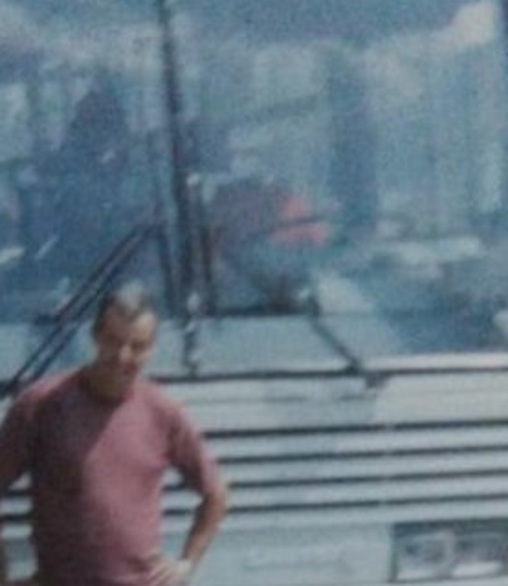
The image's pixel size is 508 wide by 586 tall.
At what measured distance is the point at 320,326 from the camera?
6.87 metres

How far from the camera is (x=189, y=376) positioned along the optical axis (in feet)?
22.2

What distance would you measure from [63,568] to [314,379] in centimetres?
84

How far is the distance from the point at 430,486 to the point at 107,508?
0.96 metres

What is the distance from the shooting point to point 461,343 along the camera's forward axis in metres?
6.99

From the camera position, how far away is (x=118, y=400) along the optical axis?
6.41 m

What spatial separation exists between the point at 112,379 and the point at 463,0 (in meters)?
1.56

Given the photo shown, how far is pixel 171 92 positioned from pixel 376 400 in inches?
37.6

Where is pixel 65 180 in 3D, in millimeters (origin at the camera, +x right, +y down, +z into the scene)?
(-483, -288, 6832)

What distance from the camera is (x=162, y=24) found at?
6932 millimetres

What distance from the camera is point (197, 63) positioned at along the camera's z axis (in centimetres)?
695

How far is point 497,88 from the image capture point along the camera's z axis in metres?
7.20

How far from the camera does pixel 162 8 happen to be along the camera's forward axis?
694 cm

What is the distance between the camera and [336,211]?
700cm

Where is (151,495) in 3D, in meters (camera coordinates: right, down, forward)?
(-0.25, 0.49, 6.48)

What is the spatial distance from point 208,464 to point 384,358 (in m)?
0.63

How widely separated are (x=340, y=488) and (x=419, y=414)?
0.28 m

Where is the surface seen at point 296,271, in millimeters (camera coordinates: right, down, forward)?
(109, -54, 6916)
